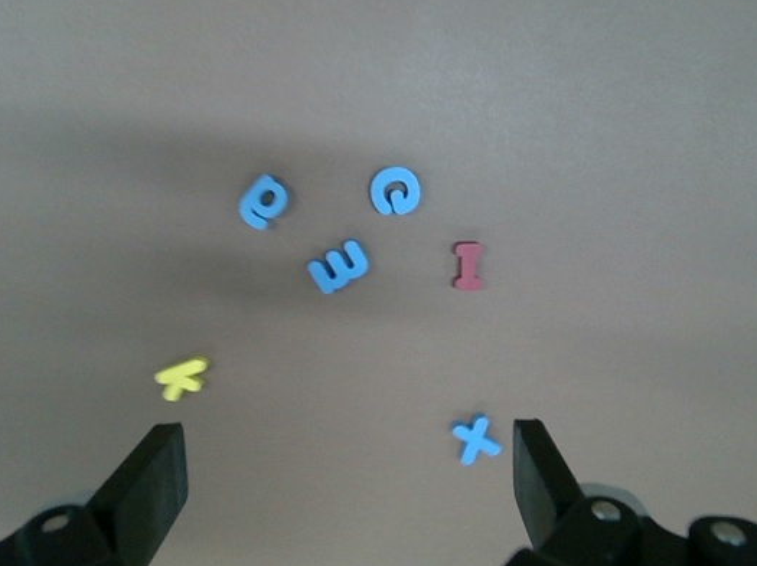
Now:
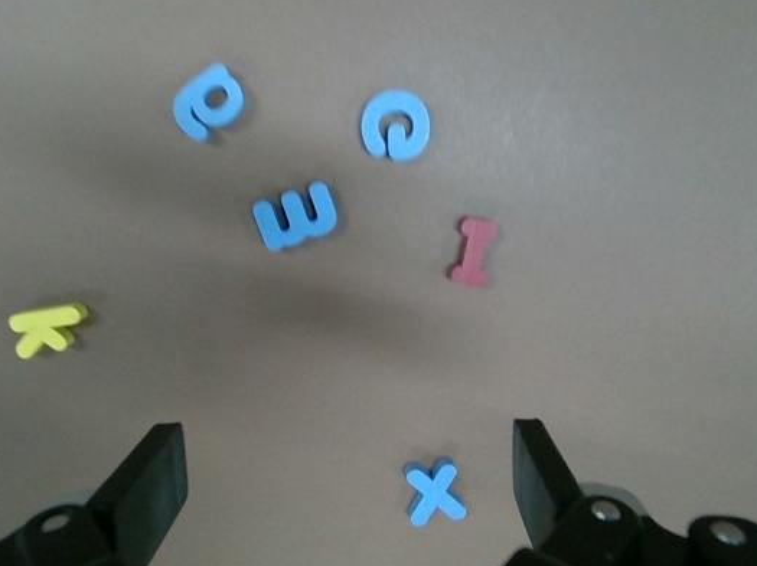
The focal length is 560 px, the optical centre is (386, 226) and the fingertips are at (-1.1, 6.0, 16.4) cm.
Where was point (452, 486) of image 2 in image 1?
[487, 432]
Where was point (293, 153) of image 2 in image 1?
[328, 224]
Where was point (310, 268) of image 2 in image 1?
[355, 300]
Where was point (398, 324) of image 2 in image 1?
[423, 326]
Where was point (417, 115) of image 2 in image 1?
[409, 181]
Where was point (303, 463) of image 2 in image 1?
[377, 435]
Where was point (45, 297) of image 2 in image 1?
[178, 356]
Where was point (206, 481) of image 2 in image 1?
[314, 461]
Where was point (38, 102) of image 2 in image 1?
[143, 229]
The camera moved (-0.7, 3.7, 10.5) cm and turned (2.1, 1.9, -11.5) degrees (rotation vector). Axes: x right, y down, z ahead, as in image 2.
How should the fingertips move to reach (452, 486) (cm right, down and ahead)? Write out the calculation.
In image 1: (487, 432)
Lens distortion: small
Corrected for the turn = (487, 432) rotated by (-2.1, -1.9, 11.5) degrees = (424, 469)
Parallax in x = 424 - 452 = -28 px
Pixels from centre = 424 - 386 = 38 px
Depth = (focal length · move right - pixels from centre · move ahead) / parallax = (560 · (-0.7) - 38 · 10.5) / (-28) = (-392 - 399) / (-28) = -791 / (-28) = 28.2 cm
Right of the camera = (x - centre x) · depth / focal length = (452 - 386) · 28.2 / 560 = 3.3 cm
Down from the camera = (y - centre y) · depth / focal length = (486 - 226) · 28.2 / 560 = 13.1 cm
From the fingertips = (right, down, depth) - fingertips = (3.3, 13.1, 28.2) - (-1.1, 6.0, 16.4) = (4.4, 7.1, 11.8) cm
Between the fingers? no
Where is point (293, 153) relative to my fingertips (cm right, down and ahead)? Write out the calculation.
In image 1: (328, 224)
Lens distortion: small
Corrected for the turn = (328, 224) rotated by (-2.1, -1.9, 11.5) degrees = (309, 231)
Parallax in y = 231 - 153 = 78 px
Pixels from centre = 231 - 226 = 5 px
Depth = (focal length · move down - pixels from centre · move ahead) / parallax = (560 · 3.7 - 5 · 10.5) / 78 = (2072 - 52.5) / 78 = 2019.5 / 78 = 25.9 cm
Right of the camera = (x - centre x) · depth / focal length = (293 - 386) · 25.9 / 560 = -4.3 cm
Down from the camera = (y - centre y) · depth / focal length = (153 - 226) · 25.9 / 560 = -3.4 cm
From the fingertips = (right, down, depth) - fingertips = (-4.3, -3.4, 25.9) - (-1.1, 6.0, 16.4) = (-3.2, -9.4, 9.5) cm
Between the fingers? no
